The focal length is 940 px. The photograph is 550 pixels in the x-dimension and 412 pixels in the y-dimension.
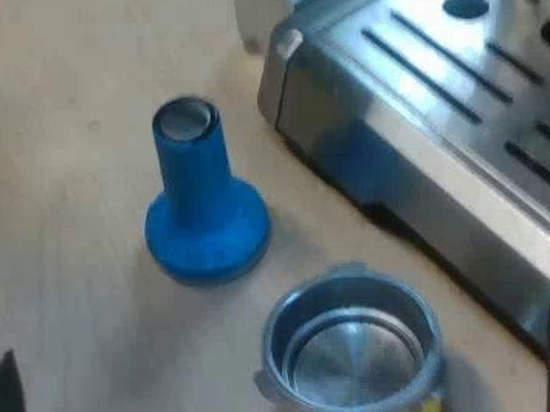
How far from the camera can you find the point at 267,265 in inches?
15.02

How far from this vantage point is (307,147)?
1.292 feet

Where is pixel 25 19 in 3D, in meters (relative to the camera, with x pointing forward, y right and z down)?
(0.492, -0.130, -0.098)

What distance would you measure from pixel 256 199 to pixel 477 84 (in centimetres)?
9.8

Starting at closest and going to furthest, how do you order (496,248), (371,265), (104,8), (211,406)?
(496,248), (211,406), (371,265), (104,8)

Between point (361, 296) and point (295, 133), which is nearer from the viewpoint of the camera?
point (361, 296)

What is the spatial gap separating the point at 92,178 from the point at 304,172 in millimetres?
94

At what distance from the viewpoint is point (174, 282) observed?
38.0 cm

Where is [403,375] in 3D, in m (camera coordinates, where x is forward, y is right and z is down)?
(0.323, 0.044, 0.058)

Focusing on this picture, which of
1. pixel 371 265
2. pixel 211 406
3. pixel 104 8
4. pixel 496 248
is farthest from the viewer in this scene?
pixel 104 8

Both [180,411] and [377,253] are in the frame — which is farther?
[377,253]

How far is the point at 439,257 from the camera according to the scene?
377 mm

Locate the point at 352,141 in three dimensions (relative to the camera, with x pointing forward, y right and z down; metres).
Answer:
(0.366, 0.030, -0.025)

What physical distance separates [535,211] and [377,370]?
0.076 metres

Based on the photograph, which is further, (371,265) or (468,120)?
(371,265)

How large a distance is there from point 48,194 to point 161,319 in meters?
0.087

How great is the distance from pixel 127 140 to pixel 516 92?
0.176 m

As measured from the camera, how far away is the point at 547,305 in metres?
0.312

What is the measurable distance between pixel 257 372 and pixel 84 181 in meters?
0.134

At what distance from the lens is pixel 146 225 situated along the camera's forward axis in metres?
0.385

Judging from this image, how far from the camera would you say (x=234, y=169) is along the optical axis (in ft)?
1.364

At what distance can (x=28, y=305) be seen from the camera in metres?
0.378

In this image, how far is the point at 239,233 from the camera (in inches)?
14.66
